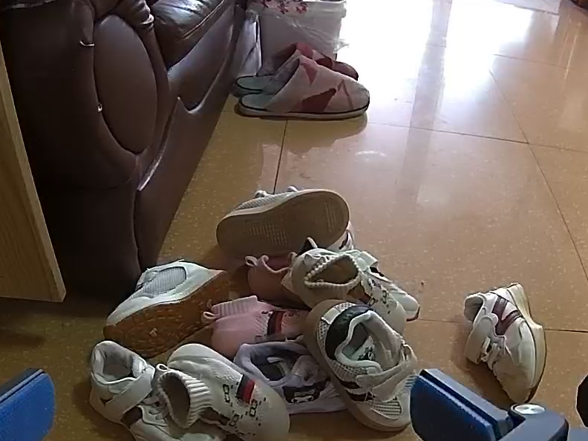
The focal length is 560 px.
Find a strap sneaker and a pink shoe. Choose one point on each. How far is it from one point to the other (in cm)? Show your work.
Strap sneaker: at (504, 340), depth ≈ 56.3 cm
Pink shoe: at (240, 323), depth ≈ 59.2 cm
Offset in the image plane ≈ 29.6 cm
Depth offset = 59.2 - 56.3 = 2.9 cm
Total distance = √(offset in the image plane² + depth offset²) = √(29.6² + 2.9²) = 29.7 cm
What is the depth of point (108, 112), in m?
0.53
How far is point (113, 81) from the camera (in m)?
0.52
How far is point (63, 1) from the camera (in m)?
0.42
